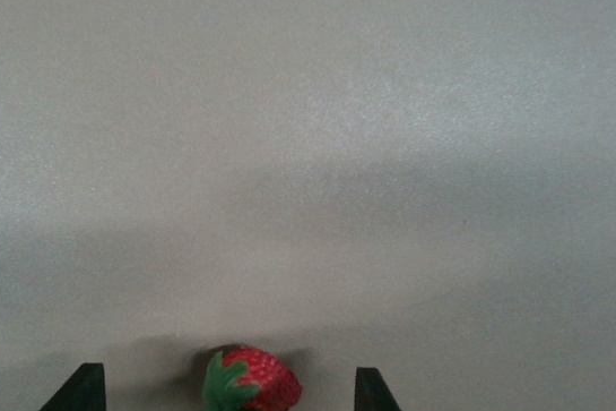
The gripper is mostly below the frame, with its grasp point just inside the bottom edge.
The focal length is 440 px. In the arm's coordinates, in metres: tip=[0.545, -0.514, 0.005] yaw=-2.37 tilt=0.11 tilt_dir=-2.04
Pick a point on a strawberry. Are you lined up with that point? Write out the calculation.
Strawberry: at (250, 391)
Spot straight below the gripper: (230, 392)
Error right in the picture ≈ 0.007 m
Error up in the picture ≈ 0.007 m
Picture right, in the arm's axes = (cos(yaw), sin(yaw)) = (cos(-2.37), sin(-2.37)) = (-0.717, -0.697)
Picture up, in the arm's axes = (-sin(yaw), cos(yaw)) = (0.697, -0.717)
Move = error right · picture right + error up · picture up = 0.007 · (-0.717, -0.697) + 0.007 · (0.697, -0.717) = (0.000, -0.010) m
New position = tip + move = (0.545, -0.514) + (0.000, -0.010) = (0.545, -0.524) m
Distance to move = √(0.000² + (-0.010)²) = 0.010 m
Lined up (within 0.02 m)? 0.010 < 0.02, so yes
